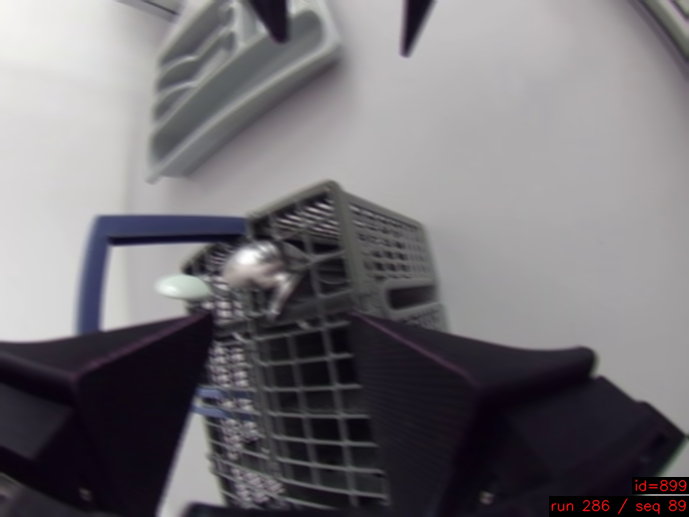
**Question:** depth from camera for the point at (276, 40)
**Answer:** Looks like 14.5 cm.

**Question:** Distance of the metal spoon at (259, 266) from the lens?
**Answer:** Looks like 14.5 cm.

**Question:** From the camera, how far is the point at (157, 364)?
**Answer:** The depth is 6.2 cm.

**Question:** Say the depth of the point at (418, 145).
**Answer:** Depth: 24.8 cm.

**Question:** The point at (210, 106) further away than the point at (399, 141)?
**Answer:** yes

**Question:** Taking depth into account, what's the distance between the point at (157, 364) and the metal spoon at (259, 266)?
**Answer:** The distance is about 8.6 cm.

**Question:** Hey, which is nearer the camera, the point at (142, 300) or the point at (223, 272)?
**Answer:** The point at (223, 272) is closest.

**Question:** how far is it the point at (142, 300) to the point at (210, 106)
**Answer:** They're about 38.5 cm apart.

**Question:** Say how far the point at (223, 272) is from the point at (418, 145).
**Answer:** Looks like 18.5 cm.

